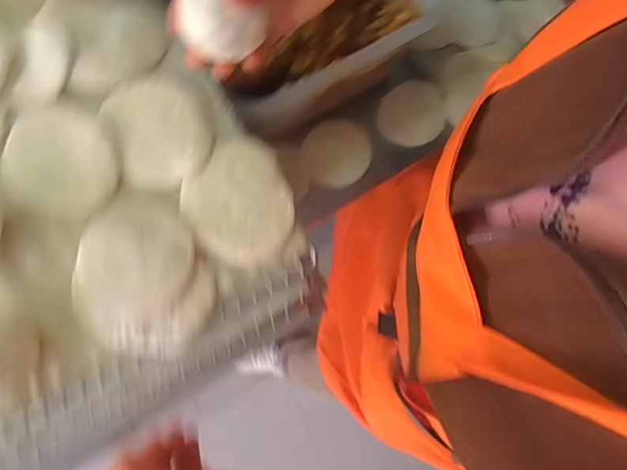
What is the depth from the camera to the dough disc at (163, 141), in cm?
37.5
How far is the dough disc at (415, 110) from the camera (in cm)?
57.5
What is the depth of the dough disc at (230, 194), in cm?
36.4
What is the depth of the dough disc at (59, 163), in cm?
36.8
